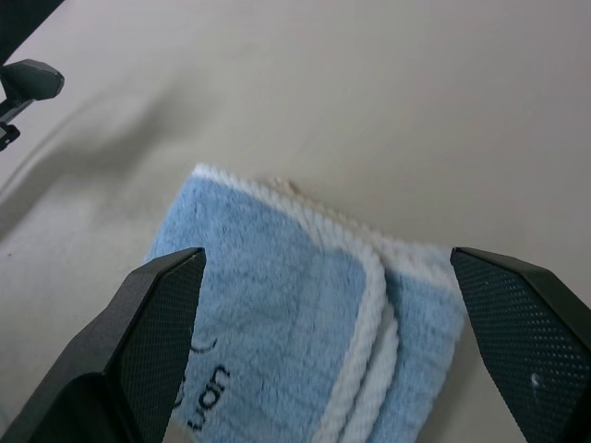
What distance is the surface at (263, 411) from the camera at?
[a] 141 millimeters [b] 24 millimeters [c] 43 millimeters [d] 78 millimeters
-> [a]
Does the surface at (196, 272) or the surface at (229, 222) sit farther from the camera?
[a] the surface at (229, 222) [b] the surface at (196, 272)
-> [a]
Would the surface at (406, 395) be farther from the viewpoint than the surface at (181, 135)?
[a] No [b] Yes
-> [a]
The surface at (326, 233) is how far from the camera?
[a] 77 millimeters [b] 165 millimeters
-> [b]
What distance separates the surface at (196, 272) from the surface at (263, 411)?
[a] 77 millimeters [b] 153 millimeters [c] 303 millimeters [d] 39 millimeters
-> [a]
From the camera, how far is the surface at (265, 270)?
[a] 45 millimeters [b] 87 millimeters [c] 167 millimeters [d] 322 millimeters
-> [c]
